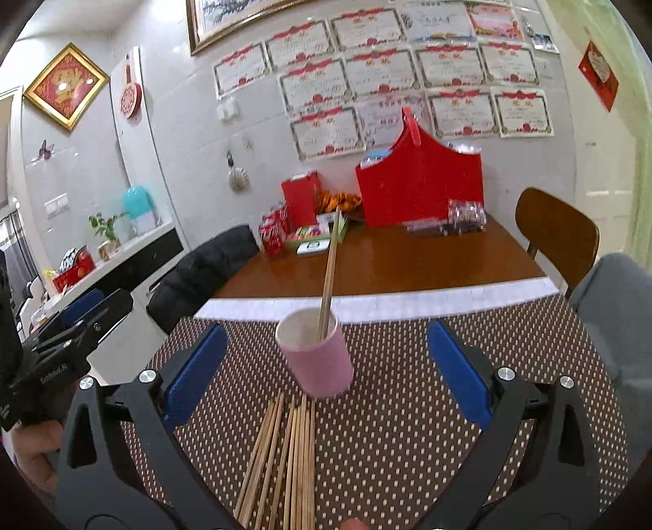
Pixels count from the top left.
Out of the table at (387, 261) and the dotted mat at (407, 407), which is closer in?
The dotted mat.
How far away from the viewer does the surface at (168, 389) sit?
61 mm.
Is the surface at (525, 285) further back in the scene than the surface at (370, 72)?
No.
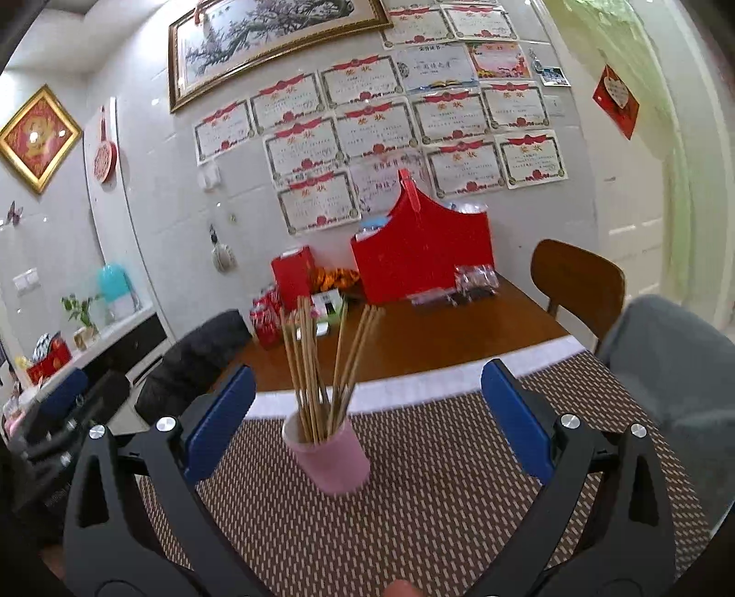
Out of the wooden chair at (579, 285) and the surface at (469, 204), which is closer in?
The wooden chair at (579, 285).
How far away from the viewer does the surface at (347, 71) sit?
802 mm.
